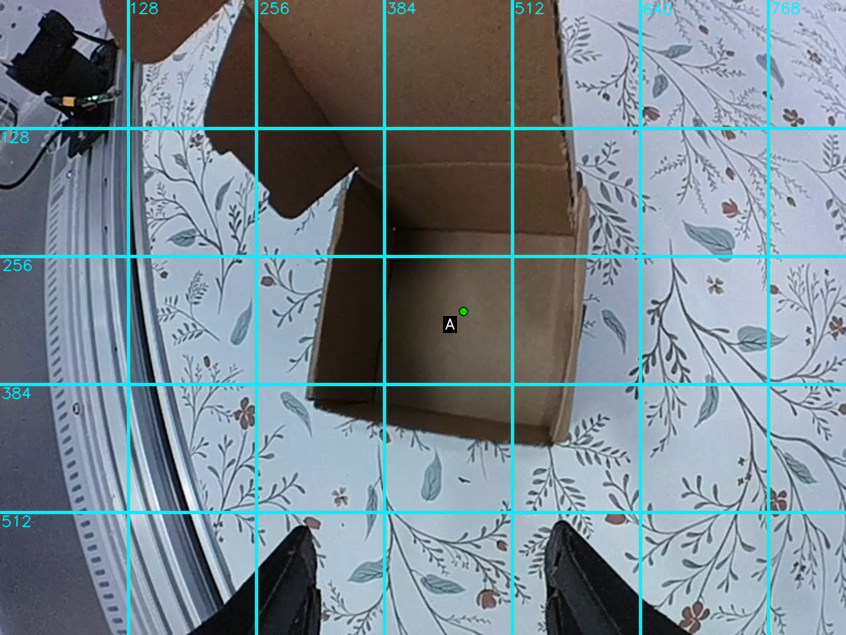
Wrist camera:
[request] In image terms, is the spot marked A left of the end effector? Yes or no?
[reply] No
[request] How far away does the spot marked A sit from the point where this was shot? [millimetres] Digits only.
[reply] 236
